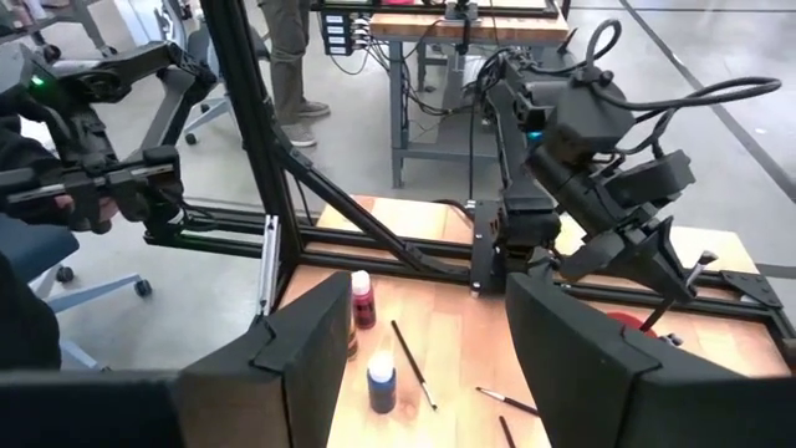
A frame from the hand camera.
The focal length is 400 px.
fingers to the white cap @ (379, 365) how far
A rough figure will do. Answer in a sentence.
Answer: From the end effector fingertips to the white cap @ (379, 365) it is 37 cm.
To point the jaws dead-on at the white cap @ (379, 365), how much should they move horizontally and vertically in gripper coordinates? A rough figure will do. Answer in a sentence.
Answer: The in-plane displacement from the gripper axis to the white cap @ (379, 365) amounts to 3 cm left and 25 cm down.
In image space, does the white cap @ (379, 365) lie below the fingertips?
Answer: Yes.
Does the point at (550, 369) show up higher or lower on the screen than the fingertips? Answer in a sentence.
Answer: In the frame, the point at (550, 369) appears lower than the fingertips.
